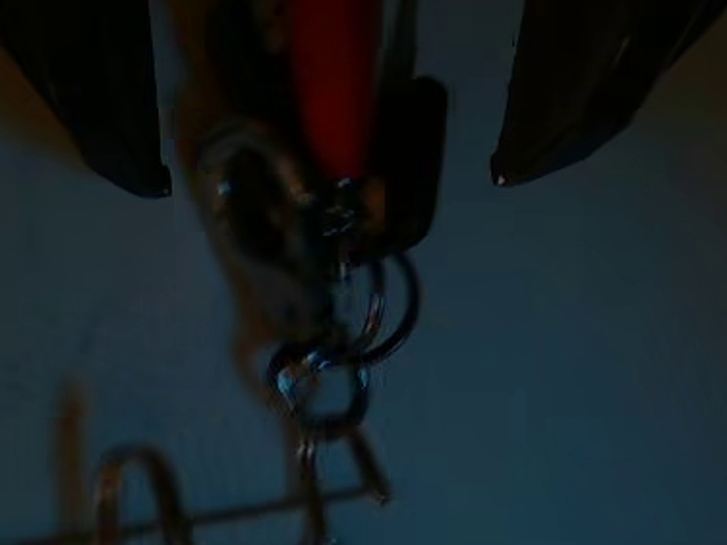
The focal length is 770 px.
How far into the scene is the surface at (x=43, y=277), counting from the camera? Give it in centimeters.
Looks like 10.1 cm.
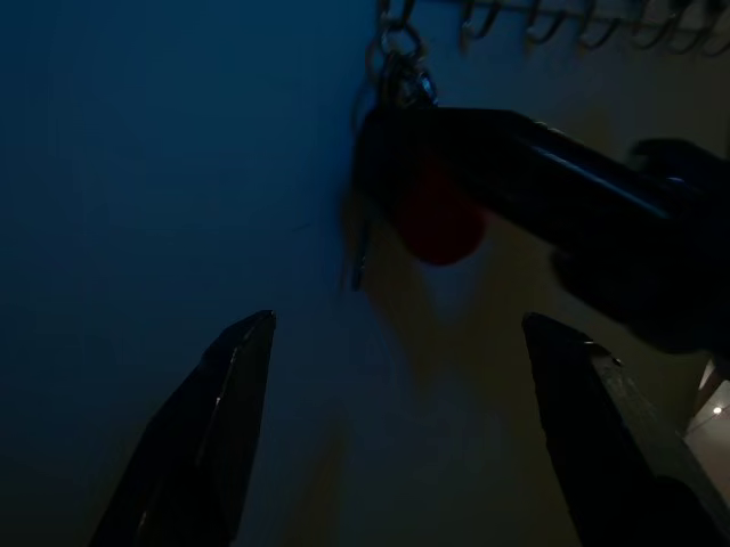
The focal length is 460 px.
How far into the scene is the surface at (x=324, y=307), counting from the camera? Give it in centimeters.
Looks like 17.7 cm.
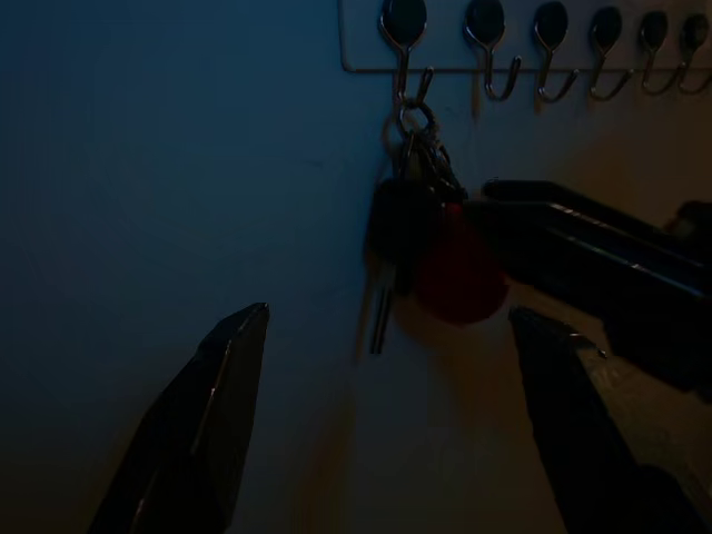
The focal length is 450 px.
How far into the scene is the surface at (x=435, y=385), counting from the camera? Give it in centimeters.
Looks like 21.3 cm.
